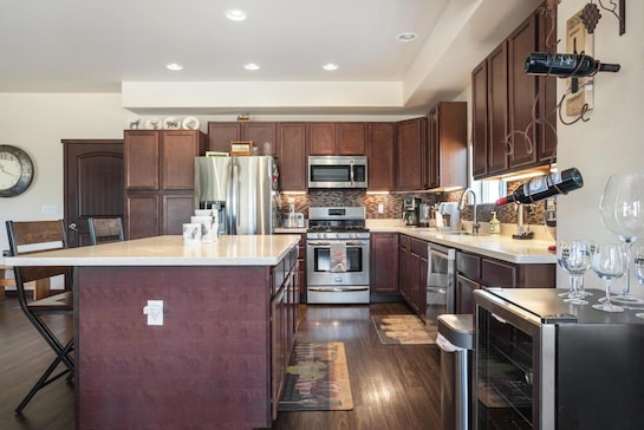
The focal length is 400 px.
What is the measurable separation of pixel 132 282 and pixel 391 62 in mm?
3431

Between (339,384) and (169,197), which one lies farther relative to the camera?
(169,197)

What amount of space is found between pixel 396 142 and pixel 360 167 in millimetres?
561

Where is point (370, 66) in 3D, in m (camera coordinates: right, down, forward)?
(0.53, -1.60, 4.30)

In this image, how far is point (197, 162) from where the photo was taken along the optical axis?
462cm

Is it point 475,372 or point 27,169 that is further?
point 27,169

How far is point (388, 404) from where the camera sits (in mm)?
2138

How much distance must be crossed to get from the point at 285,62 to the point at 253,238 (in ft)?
6.91

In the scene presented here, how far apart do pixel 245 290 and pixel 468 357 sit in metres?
0.94

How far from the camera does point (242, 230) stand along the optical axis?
15.1 ft

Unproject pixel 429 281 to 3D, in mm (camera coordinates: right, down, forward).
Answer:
(891, 553, 3244)

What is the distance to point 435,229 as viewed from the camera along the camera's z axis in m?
4.20

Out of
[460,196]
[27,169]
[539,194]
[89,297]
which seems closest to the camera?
[539,194]

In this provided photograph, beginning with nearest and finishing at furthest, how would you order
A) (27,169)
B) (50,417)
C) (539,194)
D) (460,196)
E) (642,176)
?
1. (642,176)
2. (539,194)
3. (50,417)
4. (460,196)
5. (27,169)

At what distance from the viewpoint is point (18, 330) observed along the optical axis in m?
3.68

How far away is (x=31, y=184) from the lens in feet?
17.5

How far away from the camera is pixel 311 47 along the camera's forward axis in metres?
3.81

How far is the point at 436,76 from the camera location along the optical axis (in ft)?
12.4

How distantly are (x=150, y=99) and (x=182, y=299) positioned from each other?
383 cm

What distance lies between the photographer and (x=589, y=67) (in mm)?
1268

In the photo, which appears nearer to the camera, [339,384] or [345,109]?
[339,384]

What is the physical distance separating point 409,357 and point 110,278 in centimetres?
203

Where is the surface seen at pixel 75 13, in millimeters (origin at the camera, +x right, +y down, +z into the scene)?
(-1925, -1573, 3219)
